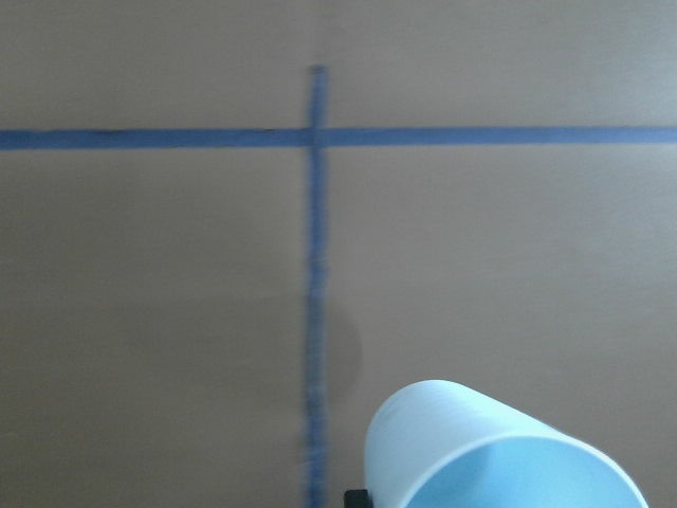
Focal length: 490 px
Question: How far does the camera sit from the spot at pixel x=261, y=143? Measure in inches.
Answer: 10.4 inches

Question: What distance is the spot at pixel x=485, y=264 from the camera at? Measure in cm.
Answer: 28.4 centimeters

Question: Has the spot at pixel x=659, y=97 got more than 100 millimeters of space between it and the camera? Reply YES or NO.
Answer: YES

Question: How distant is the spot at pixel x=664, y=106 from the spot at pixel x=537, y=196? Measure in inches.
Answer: 4.1 inches

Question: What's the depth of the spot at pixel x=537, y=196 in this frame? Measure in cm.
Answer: 29.0 centimeters

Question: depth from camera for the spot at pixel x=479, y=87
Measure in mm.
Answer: 284 millimeters

